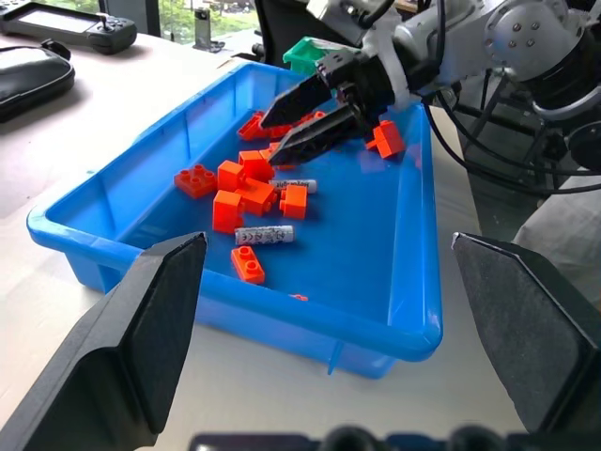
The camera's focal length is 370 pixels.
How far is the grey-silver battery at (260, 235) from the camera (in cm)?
28.1
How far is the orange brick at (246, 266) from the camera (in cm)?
25.2
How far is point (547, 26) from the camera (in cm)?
25.7
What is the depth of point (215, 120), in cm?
39.2
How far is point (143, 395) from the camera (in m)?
0.07
